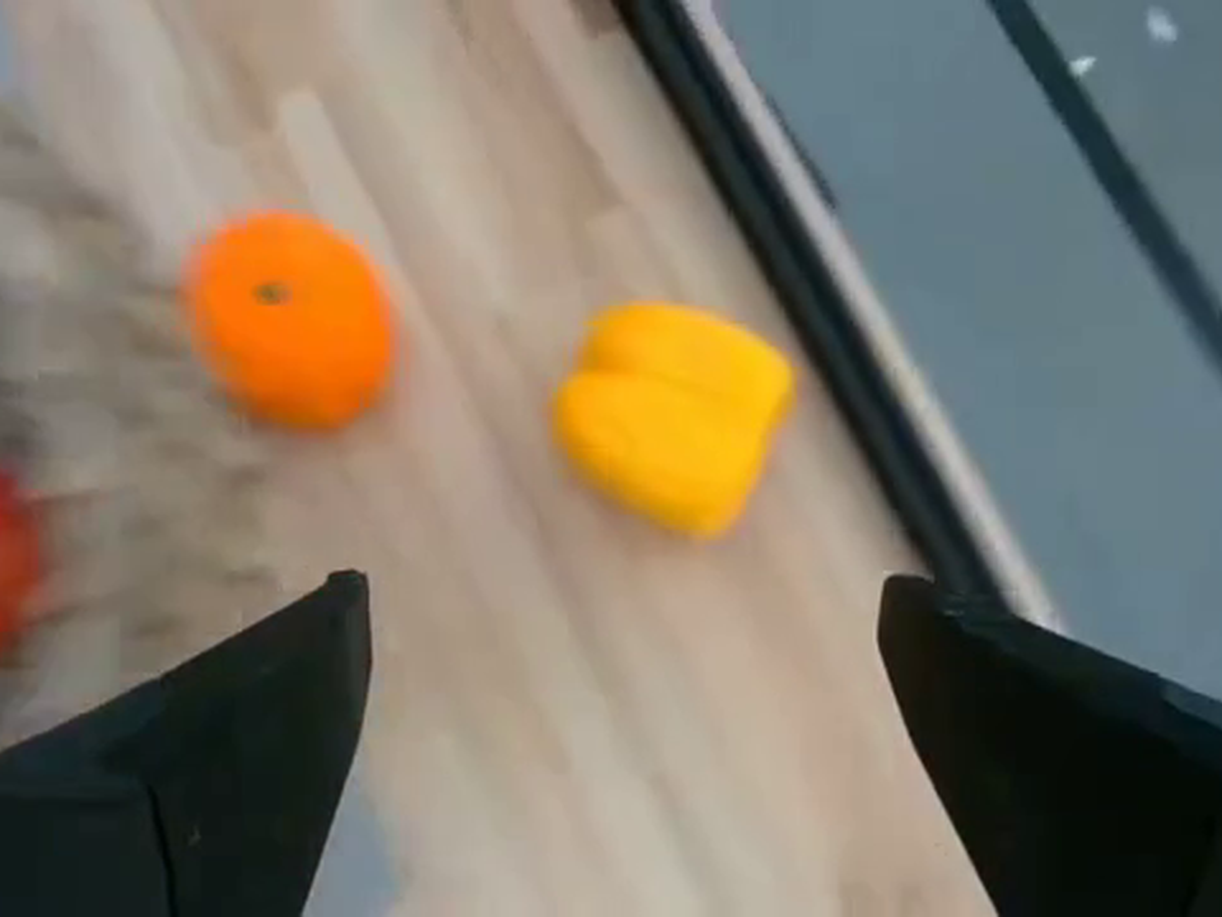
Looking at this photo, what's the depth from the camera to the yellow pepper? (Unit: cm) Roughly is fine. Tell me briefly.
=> Depth: 27 centimeters.
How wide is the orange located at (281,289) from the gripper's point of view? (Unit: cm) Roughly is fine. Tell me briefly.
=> 7 centimeters or so.
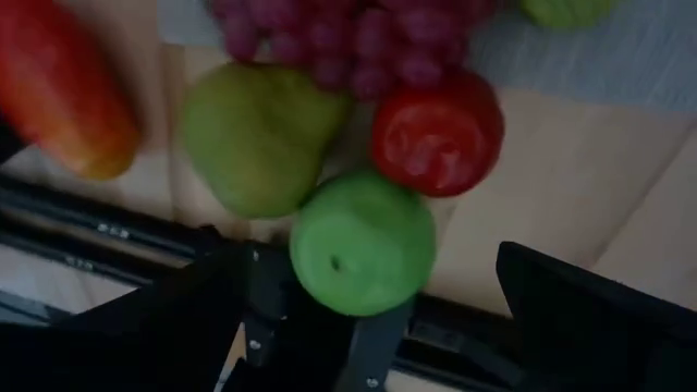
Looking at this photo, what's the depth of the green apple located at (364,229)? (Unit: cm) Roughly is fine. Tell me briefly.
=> Depth: 16 centimeters.
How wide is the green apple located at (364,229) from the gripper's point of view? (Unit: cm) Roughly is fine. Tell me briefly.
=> 7 centimeters or so.
